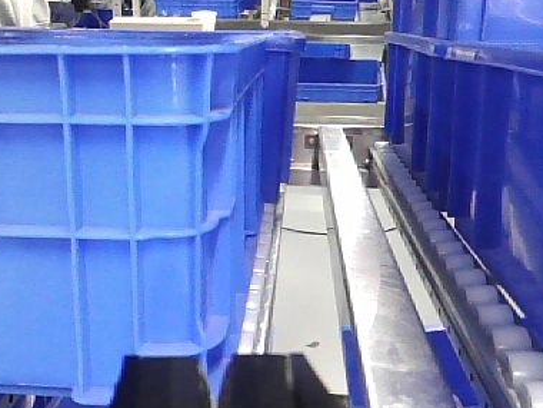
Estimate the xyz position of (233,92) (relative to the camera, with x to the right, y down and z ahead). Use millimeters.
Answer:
(-17, -51, 321)

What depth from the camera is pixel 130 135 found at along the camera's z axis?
0.28 metres

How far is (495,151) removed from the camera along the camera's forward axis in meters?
0.54

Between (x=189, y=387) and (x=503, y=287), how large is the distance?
45.9cm

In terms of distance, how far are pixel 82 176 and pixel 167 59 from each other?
6.1cm

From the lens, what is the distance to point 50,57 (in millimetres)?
273

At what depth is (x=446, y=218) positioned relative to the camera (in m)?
0.71

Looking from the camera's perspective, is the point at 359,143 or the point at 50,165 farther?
the point at 359,143

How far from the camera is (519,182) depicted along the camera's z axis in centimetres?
48.2

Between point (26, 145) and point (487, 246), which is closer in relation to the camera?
point (26, 145)

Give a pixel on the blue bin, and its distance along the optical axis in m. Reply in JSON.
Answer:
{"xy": [7, 198], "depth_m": 0.292}

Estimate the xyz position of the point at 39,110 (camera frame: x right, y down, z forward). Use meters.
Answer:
(-0.094, -0.038, 0.280)

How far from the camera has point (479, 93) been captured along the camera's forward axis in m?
0.60

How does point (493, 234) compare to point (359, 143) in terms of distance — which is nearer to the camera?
point (493, 234)

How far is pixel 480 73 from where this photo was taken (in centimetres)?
58.6

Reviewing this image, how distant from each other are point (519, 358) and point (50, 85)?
302 millimetres

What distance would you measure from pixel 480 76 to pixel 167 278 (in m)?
0.38

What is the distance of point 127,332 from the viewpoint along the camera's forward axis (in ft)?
1.01
